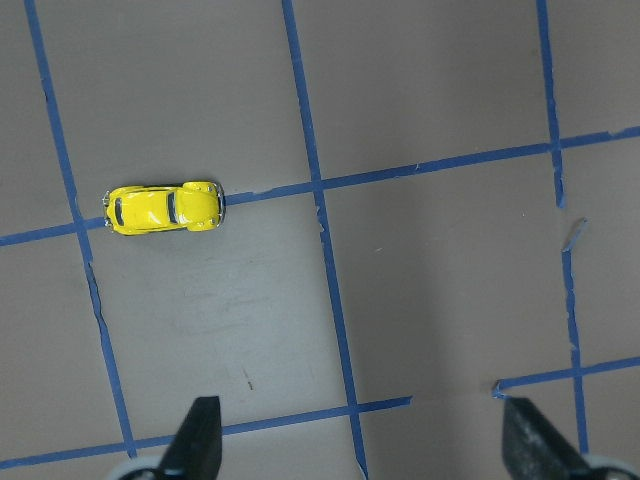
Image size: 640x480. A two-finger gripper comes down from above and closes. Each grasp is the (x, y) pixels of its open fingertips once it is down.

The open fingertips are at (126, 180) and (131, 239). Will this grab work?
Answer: Yes

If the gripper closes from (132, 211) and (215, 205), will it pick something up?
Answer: No

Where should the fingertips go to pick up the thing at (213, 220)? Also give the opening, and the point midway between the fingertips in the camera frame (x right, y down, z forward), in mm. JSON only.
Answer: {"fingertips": [[161, 176], [167, 239]], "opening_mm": 62, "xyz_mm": [-156, -33, 457]}

